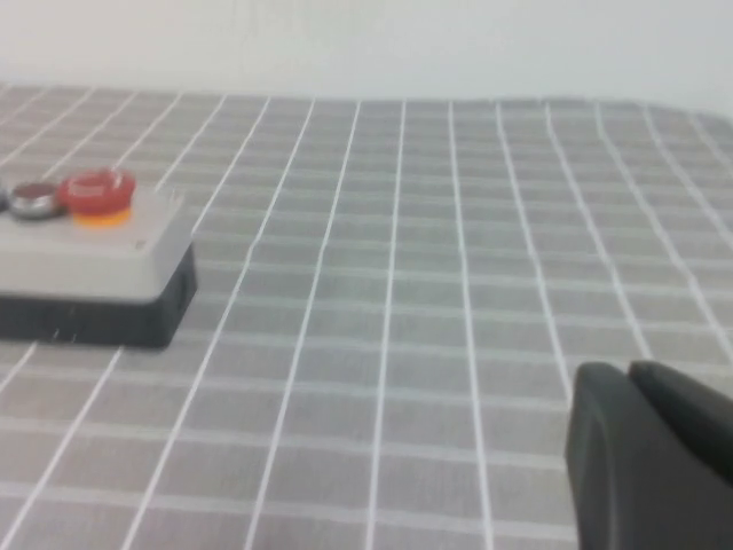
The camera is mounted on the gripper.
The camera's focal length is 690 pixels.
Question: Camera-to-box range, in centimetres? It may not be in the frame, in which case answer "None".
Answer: approximately 33.7 cm

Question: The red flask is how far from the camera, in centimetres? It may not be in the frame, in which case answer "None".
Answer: None

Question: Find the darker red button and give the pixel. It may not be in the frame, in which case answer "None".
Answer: column 34, row 201

